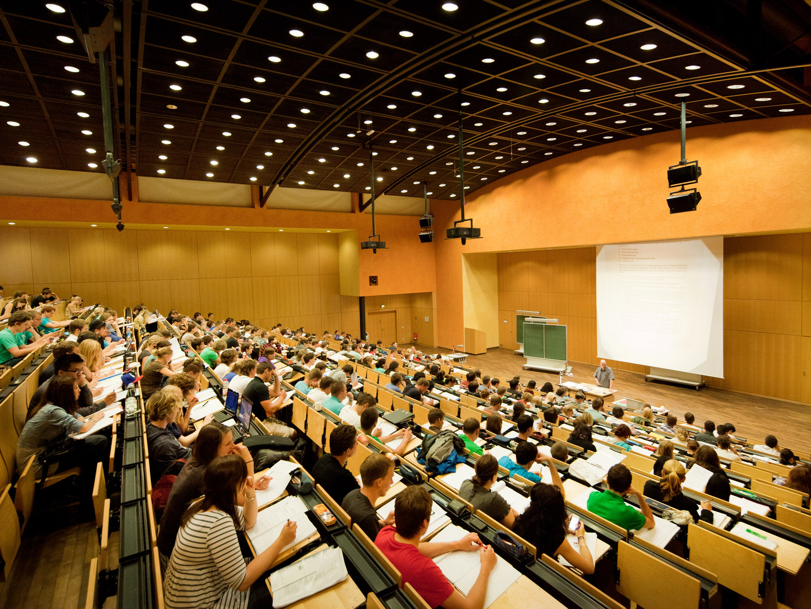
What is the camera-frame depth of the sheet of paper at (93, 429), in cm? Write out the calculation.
Edges: (72, 438), (112, 418)
Actual span across the view ≈ 36.7 cm
Apparent span = √((112 − 72)² + (438 − 418)²) = 45 px
Focal length ≈ 420 px
Depth = focal length × actual span ÷ apparent span = 420 × 36.7 ÷ 45 = 342.5 cm
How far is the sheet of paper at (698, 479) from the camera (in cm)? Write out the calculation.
Edges: (702, 467), (691, 489)
Actual span across the view ≈ 26.2 cm
Apparent span = √((702 − 691)² + (489 − 467)²) = 25 px
Depth = focal length × actual span ÷ apparent span = 420 × 26.2 ÷ 25 = 440.2 cm
